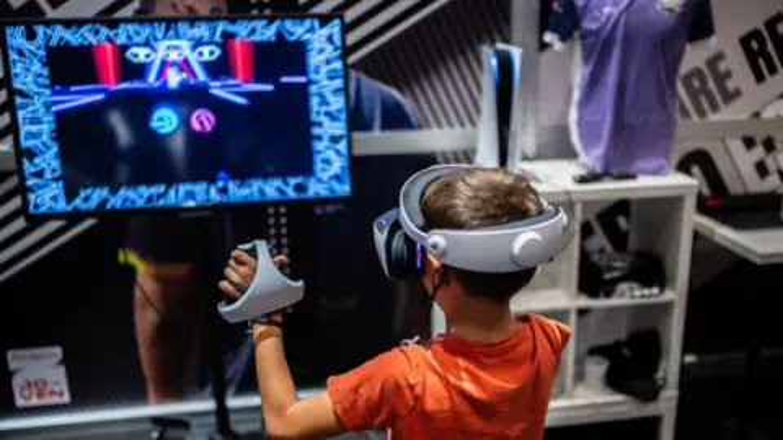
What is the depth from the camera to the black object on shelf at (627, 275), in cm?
275.6
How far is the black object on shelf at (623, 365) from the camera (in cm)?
285.5
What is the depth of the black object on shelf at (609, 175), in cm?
260.5
